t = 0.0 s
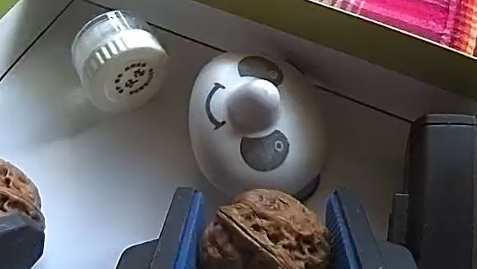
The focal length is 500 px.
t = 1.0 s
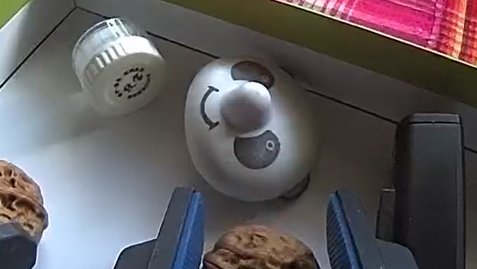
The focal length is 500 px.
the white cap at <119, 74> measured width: 2.6 centimetres.
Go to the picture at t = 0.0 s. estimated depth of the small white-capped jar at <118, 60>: 13.7 centimetres.
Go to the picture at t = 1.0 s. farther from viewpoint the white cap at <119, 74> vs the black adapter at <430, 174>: The white cap.
